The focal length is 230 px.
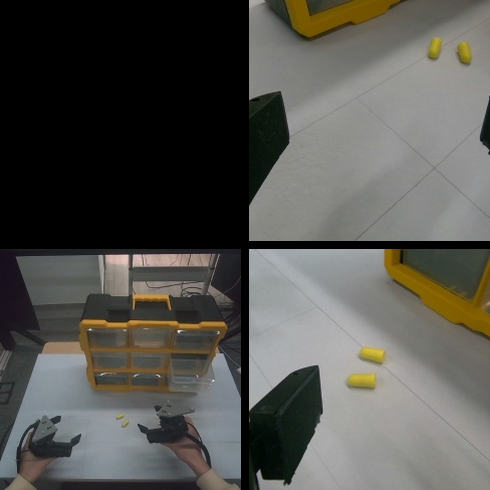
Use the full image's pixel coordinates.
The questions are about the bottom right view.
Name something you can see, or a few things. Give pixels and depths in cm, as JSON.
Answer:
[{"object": "plugs", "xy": [361, 380], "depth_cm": 19.6}]

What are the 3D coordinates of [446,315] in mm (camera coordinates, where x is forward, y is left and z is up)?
(250, -88, 62)

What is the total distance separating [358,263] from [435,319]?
162mm

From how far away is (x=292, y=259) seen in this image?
1.149ft

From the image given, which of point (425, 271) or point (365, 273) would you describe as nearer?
point (425, 271)

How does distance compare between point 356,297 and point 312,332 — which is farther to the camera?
point 356,297

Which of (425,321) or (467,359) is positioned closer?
(467,359)

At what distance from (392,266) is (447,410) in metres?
0.197

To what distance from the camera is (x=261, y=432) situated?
2.62 inches

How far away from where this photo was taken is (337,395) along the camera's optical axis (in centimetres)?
20.0

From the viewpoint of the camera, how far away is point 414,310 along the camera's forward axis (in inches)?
10.52

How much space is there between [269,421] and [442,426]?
0.145 meters

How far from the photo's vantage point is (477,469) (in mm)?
156

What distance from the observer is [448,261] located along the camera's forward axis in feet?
0.758

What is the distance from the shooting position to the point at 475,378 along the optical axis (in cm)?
20.4

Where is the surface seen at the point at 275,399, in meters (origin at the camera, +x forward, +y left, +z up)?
(0.072, 0.029, -0.009)

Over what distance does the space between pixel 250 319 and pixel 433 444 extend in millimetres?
238

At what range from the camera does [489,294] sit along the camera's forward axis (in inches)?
8.25
